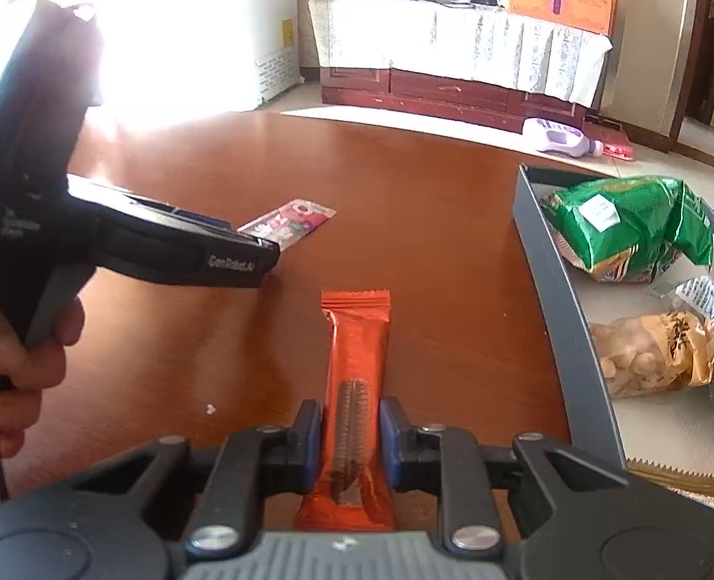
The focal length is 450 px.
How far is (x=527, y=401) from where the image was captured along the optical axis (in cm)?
20.1

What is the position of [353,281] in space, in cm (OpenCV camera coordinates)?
(-0.2, -0.5, 26.7)

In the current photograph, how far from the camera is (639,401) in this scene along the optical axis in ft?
0.624

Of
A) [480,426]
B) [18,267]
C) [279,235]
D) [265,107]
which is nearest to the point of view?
[18,267]

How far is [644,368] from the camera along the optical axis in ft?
0.571

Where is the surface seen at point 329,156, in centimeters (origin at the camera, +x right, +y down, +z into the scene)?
(-2.6, -12.6, 40.7)

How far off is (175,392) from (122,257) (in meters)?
0.092

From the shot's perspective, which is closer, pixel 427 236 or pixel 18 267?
pixel 18 267

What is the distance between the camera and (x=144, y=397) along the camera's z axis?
20.1 cm

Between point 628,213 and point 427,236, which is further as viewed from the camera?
point 427,236

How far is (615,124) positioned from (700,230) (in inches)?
82.00

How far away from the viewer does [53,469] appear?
16.5 cm

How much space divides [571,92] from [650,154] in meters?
0.610

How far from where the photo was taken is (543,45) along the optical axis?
4.713 ft

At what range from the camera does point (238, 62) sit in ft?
5.728

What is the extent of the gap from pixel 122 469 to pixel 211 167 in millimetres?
373

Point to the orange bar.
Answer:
(353, 387)

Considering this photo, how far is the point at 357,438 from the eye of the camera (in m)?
0.121

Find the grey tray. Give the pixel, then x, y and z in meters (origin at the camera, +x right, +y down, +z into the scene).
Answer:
(555, 316), at (0.107, 0.013, 0.223)
